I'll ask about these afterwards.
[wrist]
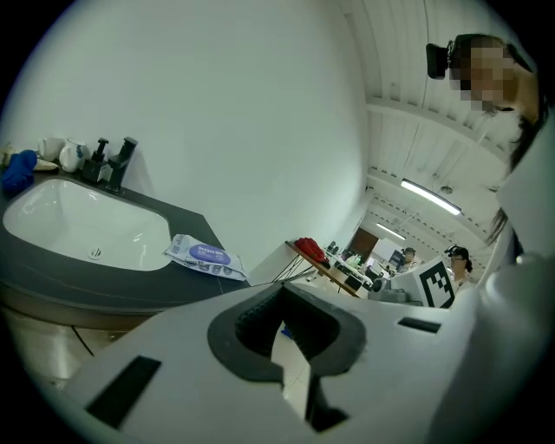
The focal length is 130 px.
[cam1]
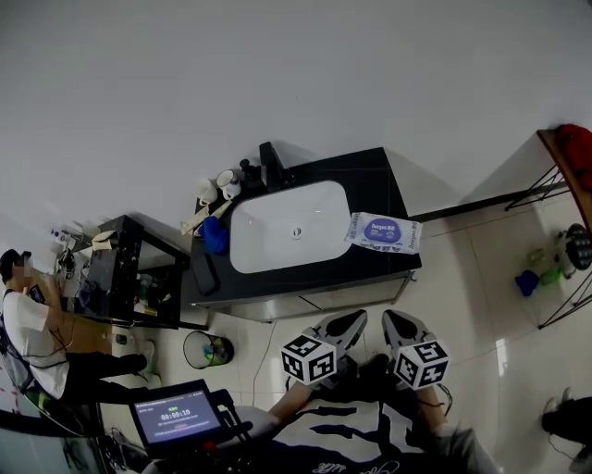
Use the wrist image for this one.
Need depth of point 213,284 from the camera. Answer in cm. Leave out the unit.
27.0
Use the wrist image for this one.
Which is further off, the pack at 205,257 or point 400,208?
point 400,208
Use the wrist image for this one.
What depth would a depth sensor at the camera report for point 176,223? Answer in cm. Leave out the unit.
39.3
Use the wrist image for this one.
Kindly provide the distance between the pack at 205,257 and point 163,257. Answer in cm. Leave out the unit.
10.0
